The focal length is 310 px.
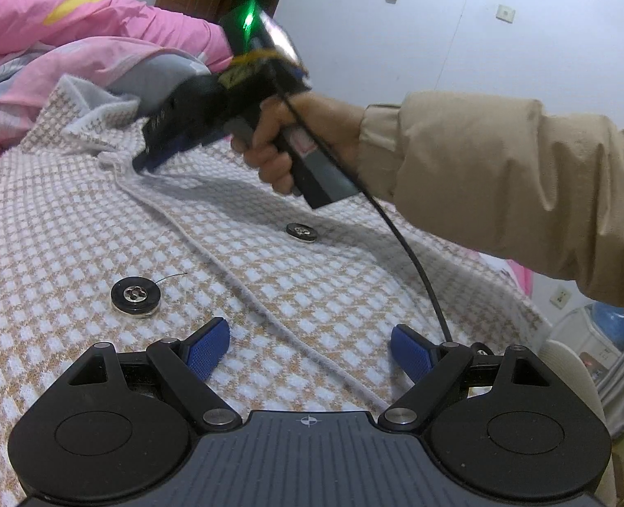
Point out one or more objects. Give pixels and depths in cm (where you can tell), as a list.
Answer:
- tan-and-white checked woollen coat [103,231]: 16.9 cm
- black cable [411,256]
- crumpled pink quilt [103,23]
- beige jacket sleeve [493,178]: 16.8 cm
- pale blue-white wall [432,39]: 112.8 cm

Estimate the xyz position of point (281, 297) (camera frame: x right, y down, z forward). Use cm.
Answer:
(-1.6, 2.4, 16.3)

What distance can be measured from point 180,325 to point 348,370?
0.080 metres

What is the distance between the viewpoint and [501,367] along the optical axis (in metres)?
0.075

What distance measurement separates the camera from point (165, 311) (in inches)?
5.20

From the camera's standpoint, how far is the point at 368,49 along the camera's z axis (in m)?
1.331

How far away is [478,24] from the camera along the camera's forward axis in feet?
3.171

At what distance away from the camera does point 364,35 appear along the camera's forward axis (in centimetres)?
131.5

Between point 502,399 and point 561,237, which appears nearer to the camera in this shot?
point 502,399

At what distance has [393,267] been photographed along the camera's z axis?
23.8cm

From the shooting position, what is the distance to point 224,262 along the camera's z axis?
17.6 centimetres

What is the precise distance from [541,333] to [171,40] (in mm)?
727

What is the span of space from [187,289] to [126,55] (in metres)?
0.388

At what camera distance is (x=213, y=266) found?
17.4 centimetres

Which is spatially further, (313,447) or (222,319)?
(222,319)

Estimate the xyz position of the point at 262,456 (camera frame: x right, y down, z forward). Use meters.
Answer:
(-0.010, 0.041, 0.051)

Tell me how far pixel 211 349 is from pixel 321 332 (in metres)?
0.057

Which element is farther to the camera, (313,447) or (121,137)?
(121,137)
